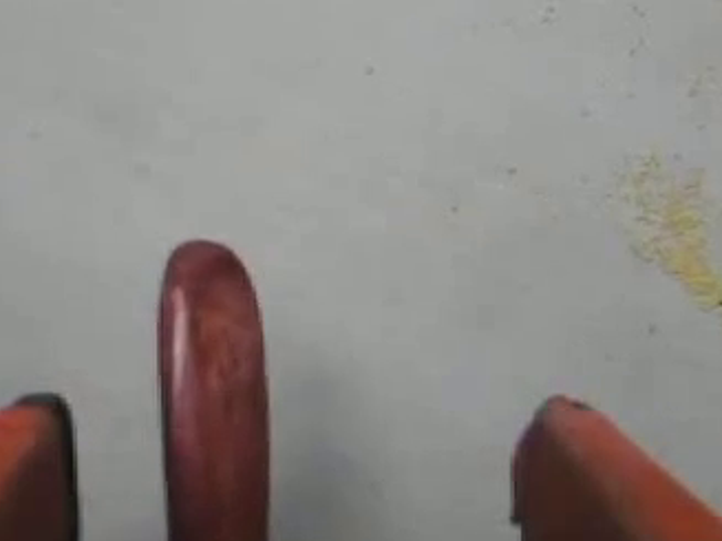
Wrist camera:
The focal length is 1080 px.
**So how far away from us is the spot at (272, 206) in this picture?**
22 centimetres

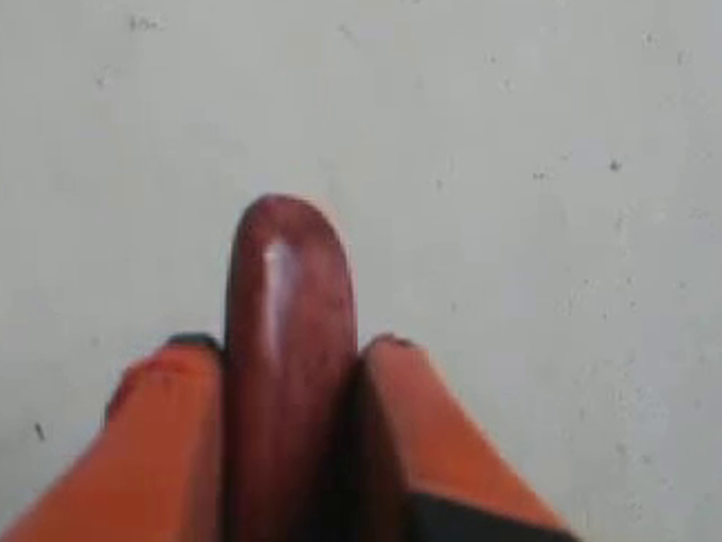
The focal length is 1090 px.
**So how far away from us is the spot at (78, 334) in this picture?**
22 centimetres

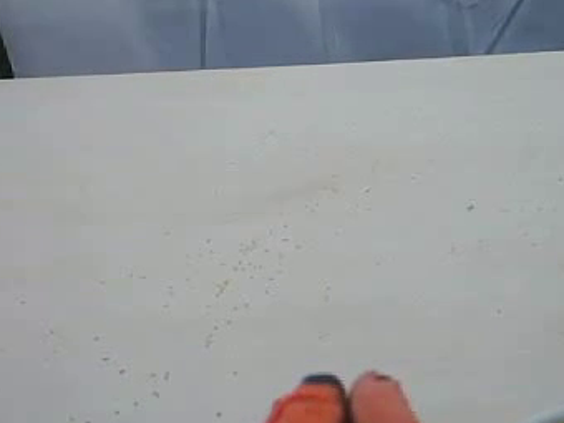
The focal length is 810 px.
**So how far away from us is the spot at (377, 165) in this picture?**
53 centimetres

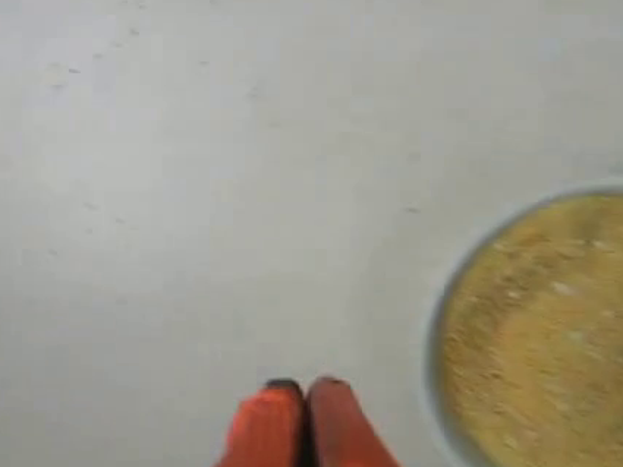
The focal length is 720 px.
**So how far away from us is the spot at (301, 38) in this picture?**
30 centimetres

